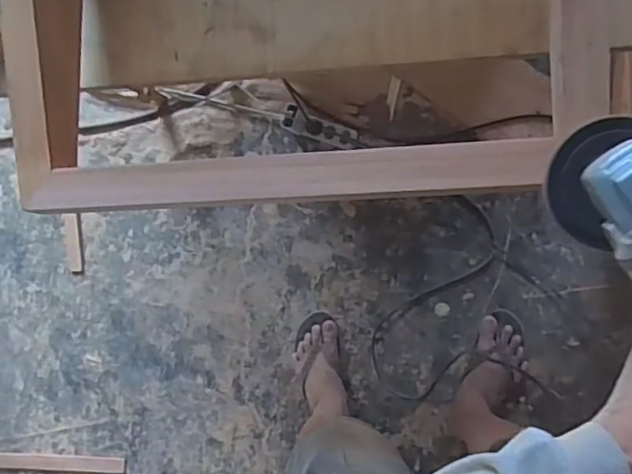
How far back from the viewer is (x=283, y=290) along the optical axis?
1.28 meters

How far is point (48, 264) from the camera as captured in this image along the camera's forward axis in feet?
4.63

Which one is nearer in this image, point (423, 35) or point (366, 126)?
point (423, 35)

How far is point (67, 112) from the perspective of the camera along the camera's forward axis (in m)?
0.53

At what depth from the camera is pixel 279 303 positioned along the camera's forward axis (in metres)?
1.28

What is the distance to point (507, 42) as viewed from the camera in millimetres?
506

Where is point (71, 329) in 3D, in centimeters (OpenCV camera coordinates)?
(-56.5, 21.4, 140.1)

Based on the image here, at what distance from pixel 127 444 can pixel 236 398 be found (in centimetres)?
28.3

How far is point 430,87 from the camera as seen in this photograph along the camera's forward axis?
1188 mm

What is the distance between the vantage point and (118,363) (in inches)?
54.02

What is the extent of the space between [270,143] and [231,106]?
0.12 m

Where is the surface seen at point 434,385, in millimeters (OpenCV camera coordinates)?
(247, 308, 1211)

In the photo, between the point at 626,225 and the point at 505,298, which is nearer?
the point at 626,225

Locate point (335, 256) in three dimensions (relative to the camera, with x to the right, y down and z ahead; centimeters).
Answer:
(4.2, 4.1, 125.1)

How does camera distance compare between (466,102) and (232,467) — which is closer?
(466,102)

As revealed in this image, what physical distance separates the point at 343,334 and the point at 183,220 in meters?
0.44

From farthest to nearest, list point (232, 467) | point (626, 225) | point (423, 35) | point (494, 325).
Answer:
point (232, 467) → point (494, 325) → point (423, 35) → point (626, 225)

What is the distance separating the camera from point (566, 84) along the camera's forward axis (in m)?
0.41

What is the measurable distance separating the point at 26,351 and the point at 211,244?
0.52 metres

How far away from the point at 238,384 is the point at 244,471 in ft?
0.64

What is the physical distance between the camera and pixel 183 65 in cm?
58.1

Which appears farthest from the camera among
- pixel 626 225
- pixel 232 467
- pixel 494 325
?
pixel 232 467

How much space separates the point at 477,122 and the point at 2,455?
4.371 feet
